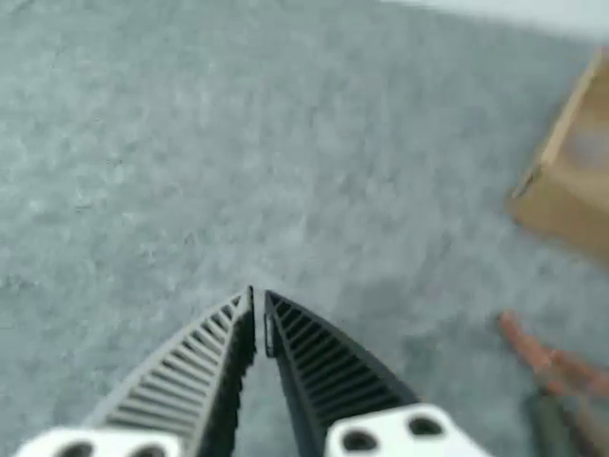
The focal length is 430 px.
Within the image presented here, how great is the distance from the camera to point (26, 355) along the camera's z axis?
172mm

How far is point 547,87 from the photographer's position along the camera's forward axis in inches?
11.09

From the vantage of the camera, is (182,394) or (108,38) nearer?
(182,394)

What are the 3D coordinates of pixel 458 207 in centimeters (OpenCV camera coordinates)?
(8.0, -1.2, 22.3)

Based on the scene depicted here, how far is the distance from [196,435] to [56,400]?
12.2cm

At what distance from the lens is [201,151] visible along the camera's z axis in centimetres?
23.1

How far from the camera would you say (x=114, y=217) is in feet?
0.68

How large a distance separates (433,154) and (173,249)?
0.15 metres

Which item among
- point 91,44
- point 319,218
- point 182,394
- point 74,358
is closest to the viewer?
point 182,394

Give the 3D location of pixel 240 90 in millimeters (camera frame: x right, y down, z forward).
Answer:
(-38, -83, 257)

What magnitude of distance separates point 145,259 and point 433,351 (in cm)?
13.4

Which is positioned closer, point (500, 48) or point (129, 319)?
point (129, 319)

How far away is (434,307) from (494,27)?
0.23 m

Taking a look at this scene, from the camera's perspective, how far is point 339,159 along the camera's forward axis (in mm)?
235

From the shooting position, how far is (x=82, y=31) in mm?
276

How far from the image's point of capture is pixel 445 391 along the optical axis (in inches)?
6.87

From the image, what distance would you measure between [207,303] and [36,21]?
9.13 inches

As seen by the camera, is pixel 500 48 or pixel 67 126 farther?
pixel 500 48

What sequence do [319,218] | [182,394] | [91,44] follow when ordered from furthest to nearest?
1. [91,44]
2. [319,218]
3. [182,394]

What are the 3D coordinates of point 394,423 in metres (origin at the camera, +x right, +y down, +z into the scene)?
(0.015, 0.032, 0.072)

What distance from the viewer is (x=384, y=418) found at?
2.88 inches

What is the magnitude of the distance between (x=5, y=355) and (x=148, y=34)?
208mm

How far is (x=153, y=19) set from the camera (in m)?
0.29
